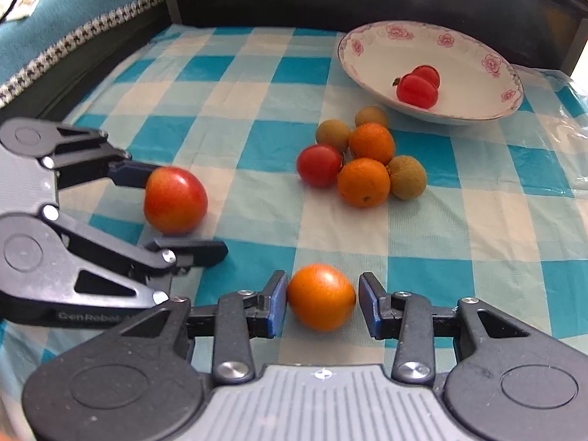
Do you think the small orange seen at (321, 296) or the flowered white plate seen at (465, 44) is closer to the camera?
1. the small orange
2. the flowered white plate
1. the small orange
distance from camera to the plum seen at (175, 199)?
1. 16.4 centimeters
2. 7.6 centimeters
1. 16.4 centimeters
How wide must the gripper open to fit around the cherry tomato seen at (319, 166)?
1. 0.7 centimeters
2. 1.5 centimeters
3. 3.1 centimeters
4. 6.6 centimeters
3. 3.1 centimeters
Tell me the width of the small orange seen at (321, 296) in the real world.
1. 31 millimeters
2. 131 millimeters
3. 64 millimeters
1. 31 millimeters
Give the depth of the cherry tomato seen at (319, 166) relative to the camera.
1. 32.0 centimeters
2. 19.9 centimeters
2. 19.9 centimeters
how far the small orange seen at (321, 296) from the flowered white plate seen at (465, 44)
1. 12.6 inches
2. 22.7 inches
1. 12.6 inches
